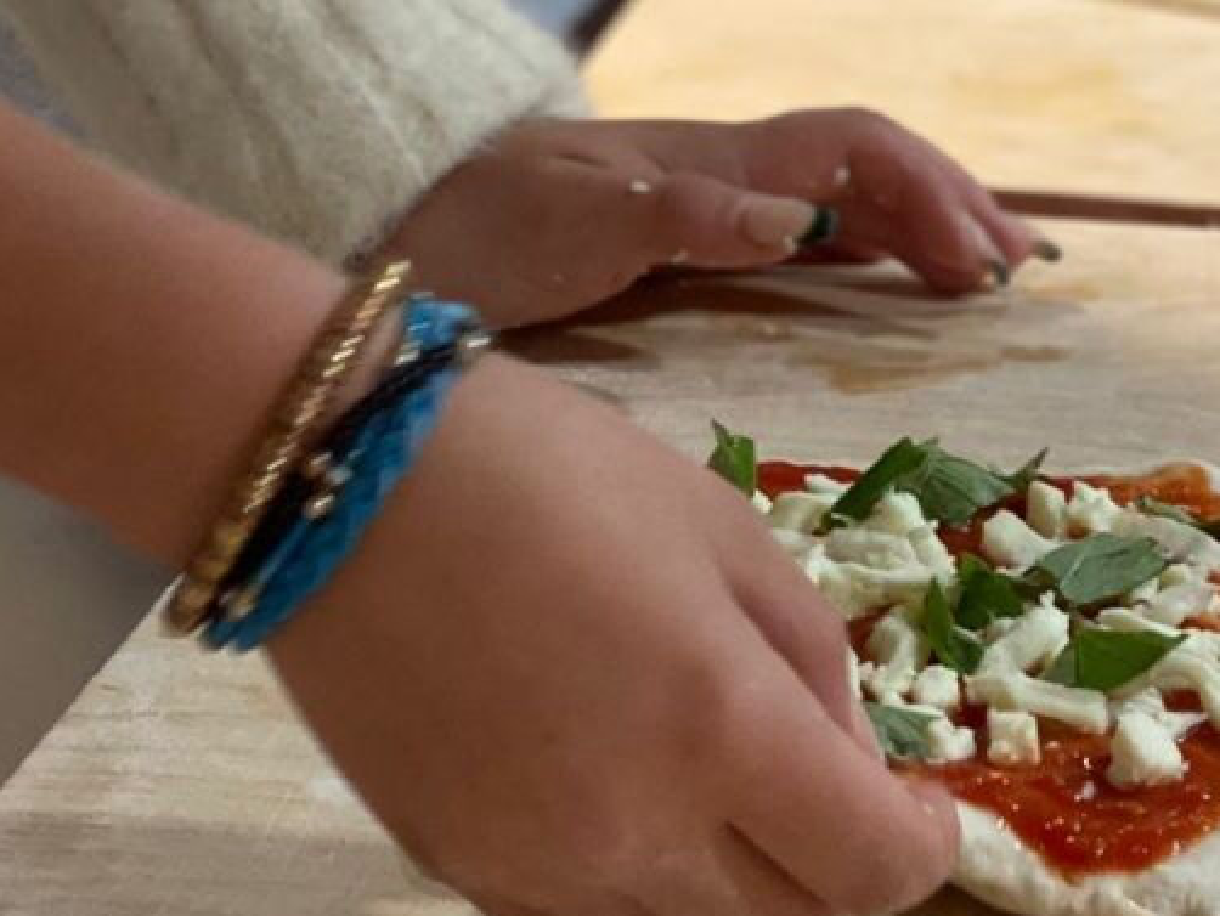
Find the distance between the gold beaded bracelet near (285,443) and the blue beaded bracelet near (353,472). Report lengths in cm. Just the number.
1.2
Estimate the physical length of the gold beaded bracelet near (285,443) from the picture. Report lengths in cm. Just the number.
6.6
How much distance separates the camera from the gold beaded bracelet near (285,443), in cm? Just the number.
68.2
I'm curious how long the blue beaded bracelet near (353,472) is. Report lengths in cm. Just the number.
6.3
